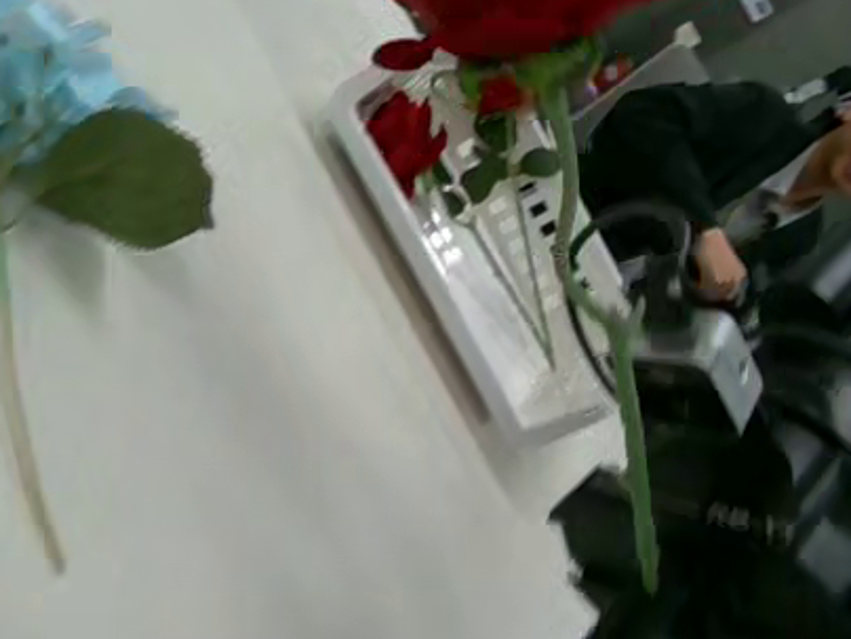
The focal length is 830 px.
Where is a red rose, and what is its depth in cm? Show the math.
Pixel: (401, 133)
Opposite edges: (386, 104), (429, 168)
Size in the image = √((429 - 386)² + (168 - 104)²) = 77 px
Actual size ≈ 6.9 cm
Distance = focal length · actual size / size in the image = 830 · 6.9 / 77 = 74.4 cm
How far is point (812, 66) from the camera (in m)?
4.29
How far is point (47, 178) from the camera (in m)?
0.42
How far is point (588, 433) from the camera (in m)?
0.96
